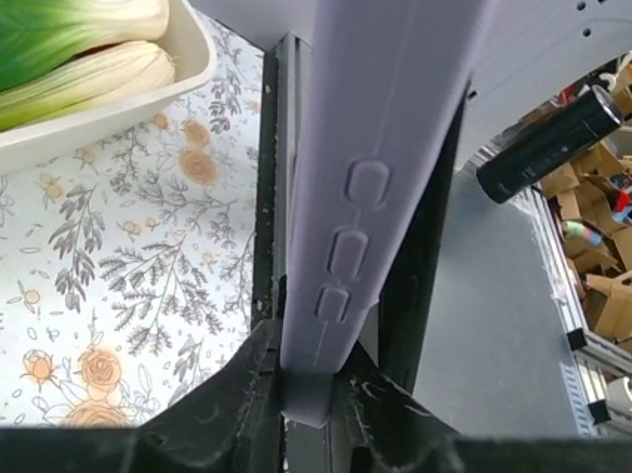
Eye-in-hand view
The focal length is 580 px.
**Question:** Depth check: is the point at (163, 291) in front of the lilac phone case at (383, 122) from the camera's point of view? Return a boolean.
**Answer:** false

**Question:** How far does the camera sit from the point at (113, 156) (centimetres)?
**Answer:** 47.7 centimetres

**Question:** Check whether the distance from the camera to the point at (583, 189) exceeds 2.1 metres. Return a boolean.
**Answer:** true

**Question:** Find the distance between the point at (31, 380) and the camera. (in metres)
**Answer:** 0.345 metres

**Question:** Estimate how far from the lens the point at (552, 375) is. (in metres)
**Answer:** 0.758 metres

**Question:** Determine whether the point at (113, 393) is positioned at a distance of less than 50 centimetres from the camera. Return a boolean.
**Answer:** true

